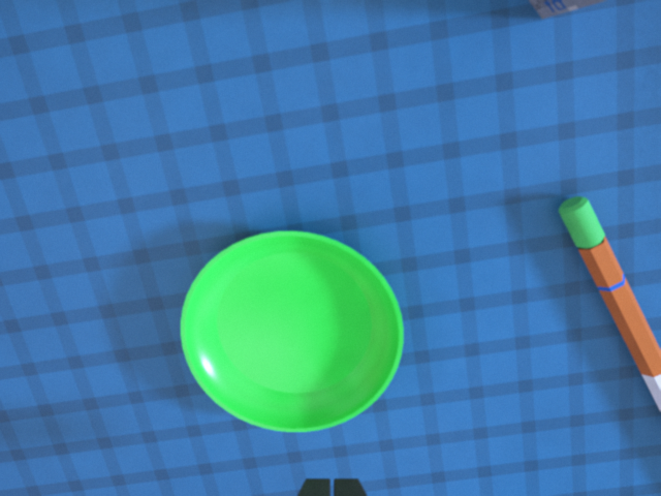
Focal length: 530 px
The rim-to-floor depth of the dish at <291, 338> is 8 mm.
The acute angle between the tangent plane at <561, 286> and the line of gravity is 90 degrees.
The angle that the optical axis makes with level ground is 72 degrees.
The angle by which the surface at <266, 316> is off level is 0 degrees.
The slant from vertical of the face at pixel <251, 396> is 51 degrees.
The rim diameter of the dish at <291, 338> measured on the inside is 60 mm.
